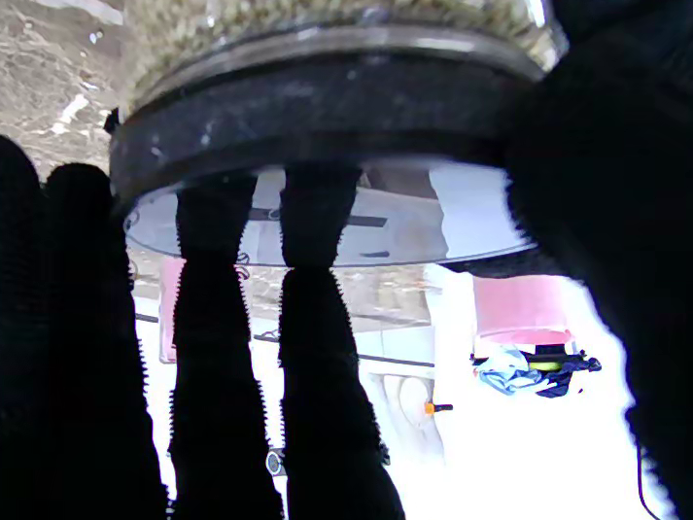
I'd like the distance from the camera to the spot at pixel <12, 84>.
Approximately 19.8 centimeters.
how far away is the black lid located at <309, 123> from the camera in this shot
Approximately 8.3 centimeters.
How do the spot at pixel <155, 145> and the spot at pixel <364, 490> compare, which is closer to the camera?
The spot at pixel <155, 145>.
